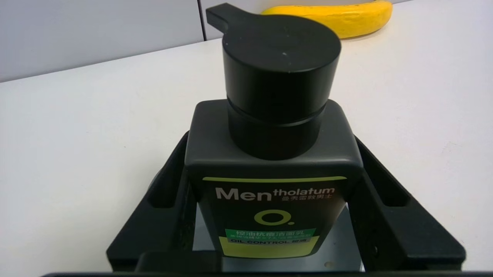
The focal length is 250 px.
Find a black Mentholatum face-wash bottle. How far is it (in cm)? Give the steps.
Position in the image: (274, 164)
Edge pixels: (191, 124), (358, 149)
Size in pixels = sqrt((358 - 191)^2 + (149 - 124)^2) = 169 px
Actual size: about 6.2 cm
Distance = focal length * actual size / size in pixels = 250 * 6.2 / 169 = 9.2 cm
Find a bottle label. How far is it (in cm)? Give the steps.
Position in the image: (274, 214)
Edge pixels: (213, 217), (336, 217)
Size in pixels = 336 - 213 = 123 px
Actual size: about 5.4 cm
Distance = focal length * actual size / size in pixels = 250 * 5.4 / 123 = 11.0 cm
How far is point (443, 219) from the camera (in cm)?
18.5
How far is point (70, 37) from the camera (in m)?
0.29
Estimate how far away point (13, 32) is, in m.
0.27
